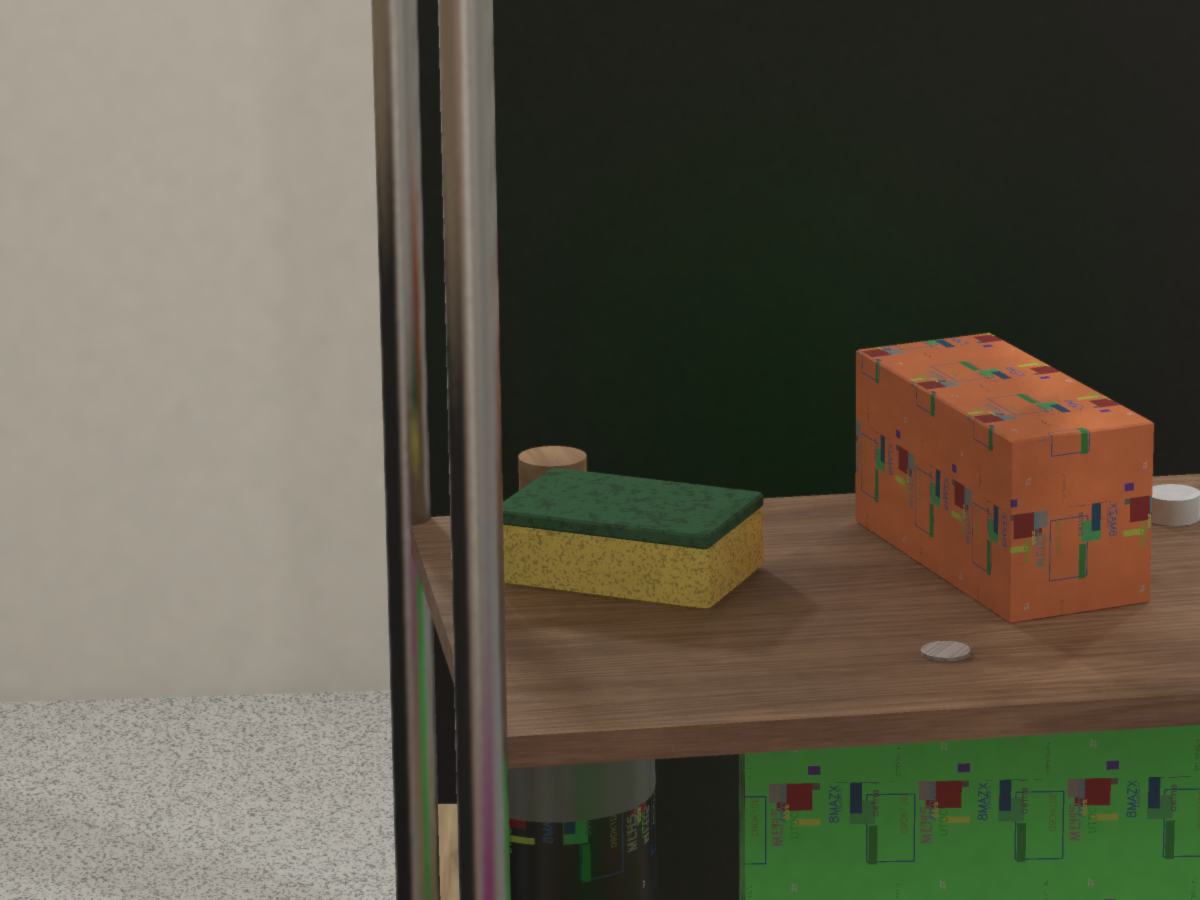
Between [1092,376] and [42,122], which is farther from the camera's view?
[42,122]

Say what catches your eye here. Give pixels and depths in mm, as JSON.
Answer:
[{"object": "box", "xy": [1004, 476], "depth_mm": 1814}, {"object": "sponge", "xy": [631, 538], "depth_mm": 1847}]

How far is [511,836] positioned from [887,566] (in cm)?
26.2

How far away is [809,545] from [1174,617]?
0.169 metres

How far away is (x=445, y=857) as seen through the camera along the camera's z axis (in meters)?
2.429

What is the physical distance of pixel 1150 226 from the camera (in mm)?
2529

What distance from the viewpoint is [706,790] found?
2.211 metres

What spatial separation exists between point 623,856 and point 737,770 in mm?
149

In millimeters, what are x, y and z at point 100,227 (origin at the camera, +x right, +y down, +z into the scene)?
(-527, -235, 4907)

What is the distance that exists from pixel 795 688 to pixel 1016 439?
5.38 inches

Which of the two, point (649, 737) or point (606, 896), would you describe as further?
point (606, 896)

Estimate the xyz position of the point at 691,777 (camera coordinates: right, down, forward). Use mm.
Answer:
(43, 155, 2205)

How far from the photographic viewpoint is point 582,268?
253.1 centimetres

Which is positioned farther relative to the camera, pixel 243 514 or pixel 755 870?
pixel 243 514

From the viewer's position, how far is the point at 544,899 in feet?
6.788

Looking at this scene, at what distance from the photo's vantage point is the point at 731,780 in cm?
221.2

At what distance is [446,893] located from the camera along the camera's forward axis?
2382 millimetres

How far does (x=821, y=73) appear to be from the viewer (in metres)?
2.501
